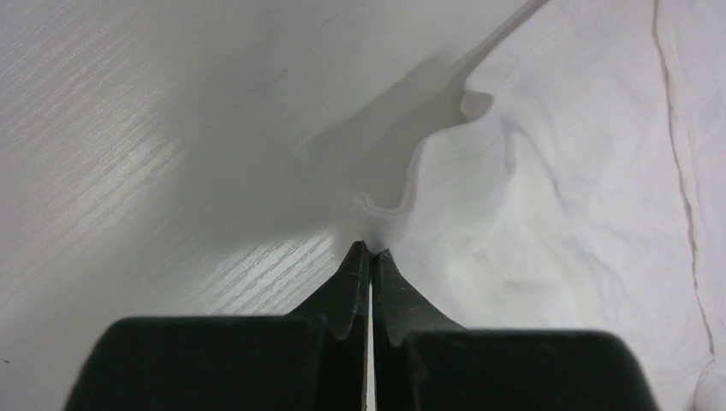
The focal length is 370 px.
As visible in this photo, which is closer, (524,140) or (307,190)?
(307,190)

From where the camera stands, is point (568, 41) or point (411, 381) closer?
point (411, 381)

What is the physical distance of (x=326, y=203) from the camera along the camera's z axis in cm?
15.7

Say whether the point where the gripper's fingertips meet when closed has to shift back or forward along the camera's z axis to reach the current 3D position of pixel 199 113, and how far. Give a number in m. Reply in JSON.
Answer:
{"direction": "back", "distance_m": 0.021}

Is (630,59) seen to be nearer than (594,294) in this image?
Yes

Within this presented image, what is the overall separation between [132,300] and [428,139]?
13.6cm

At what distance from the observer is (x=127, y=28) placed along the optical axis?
0.369 ft

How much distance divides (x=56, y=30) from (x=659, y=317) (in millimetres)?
408

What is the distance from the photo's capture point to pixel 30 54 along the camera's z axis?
0.11 meters

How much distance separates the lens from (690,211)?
26.5 cm

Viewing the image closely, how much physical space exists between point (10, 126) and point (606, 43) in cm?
24.6

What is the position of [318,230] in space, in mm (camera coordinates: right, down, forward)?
(-22, 11, 160)

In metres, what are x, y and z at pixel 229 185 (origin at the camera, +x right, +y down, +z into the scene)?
(-0.053, -0.008, 0.140)

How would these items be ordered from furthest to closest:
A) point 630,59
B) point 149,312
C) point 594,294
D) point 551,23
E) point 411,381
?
1. point 594,294
2. point 630,59
3. point 551,23
4. point 149,312
5. point 411,381

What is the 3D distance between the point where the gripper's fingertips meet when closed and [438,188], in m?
0.05

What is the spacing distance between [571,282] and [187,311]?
224mm

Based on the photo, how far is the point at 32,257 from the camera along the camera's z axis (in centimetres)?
12.4

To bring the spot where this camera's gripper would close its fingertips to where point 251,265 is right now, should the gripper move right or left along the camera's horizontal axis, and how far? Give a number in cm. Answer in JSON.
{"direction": "left", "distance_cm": 4.9}

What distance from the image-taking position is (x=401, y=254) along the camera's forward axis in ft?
0.58

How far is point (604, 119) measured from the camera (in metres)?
0.20

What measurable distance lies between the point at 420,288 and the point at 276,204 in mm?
87

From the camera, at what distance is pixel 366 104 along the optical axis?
0.489ft

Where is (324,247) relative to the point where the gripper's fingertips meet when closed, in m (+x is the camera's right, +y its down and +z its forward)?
(-0.020, -0.001, 0.015)

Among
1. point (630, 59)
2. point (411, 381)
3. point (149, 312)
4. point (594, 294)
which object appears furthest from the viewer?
point (594, 294)

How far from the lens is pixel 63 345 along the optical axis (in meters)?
0.14

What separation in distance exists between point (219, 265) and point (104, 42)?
85 millimetres

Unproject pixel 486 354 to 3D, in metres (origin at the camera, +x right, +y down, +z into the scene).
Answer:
(0.010, 0.013, 0.032)
